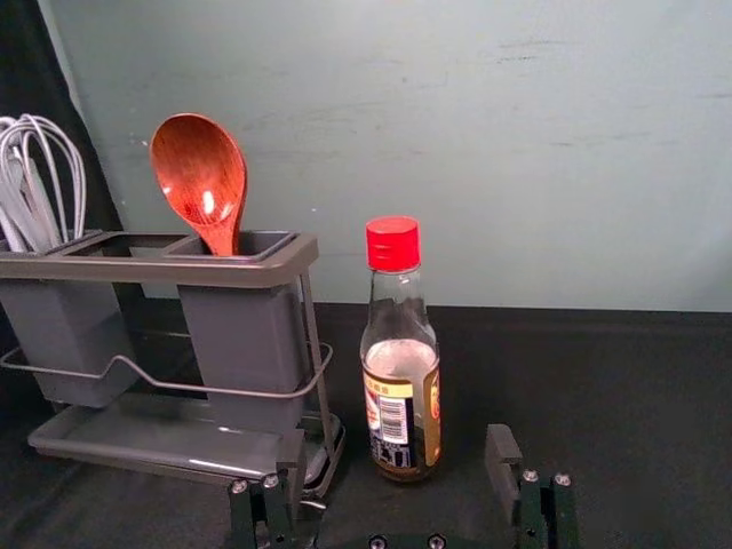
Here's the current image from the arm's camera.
| pixel [297, 372] vs pixel [93, 116] nearer | pixel [297, 372] |
| pixel [451, 76] camera range (cm) | 70 |
| camera range to pixel [114, 255] (cm) | 31 |
| pixel [474, 470] depth value (cm) | 31 |
| lens-to-pixel [316, 208] distance (cm) | 83 |
| d(pixel [474, 470], pixel [630, 351]) (cm) | 21 |
| lens-to-pixel [630, 351] distance (cm) | 41 |
